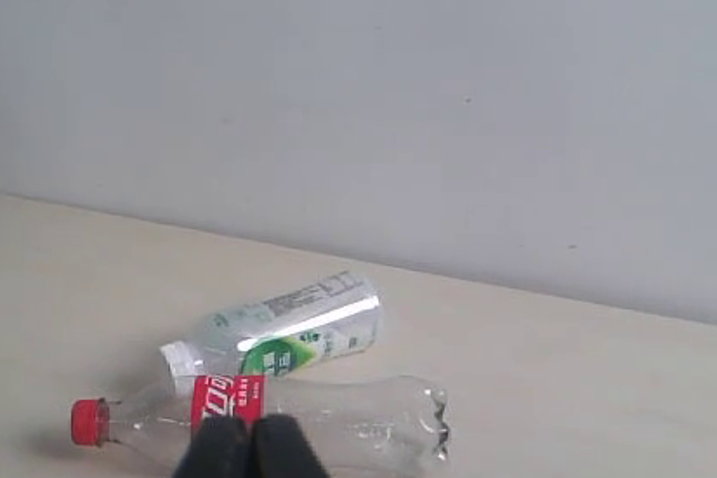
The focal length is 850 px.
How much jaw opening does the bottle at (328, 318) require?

2.2 in

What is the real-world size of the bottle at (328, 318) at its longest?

6.7 in

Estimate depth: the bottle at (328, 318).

25.2 in

